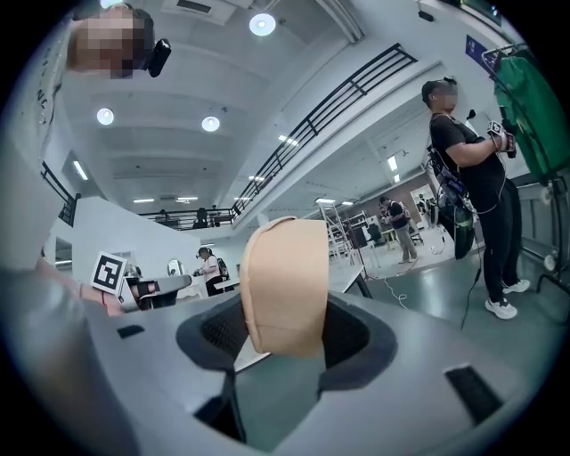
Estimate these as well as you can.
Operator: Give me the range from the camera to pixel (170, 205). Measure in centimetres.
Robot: 674.6 cm
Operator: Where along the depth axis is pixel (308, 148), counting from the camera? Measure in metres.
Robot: 2.398 m
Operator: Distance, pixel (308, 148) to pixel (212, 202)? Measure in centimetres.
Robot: 768.6 cm
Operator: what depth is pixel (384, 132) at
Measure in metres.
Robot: 2.108 m
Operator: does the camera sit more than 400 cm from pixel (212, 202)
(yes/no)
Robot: Yes
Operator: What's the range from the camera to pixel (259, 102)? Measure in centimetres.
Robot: 341.8 cm
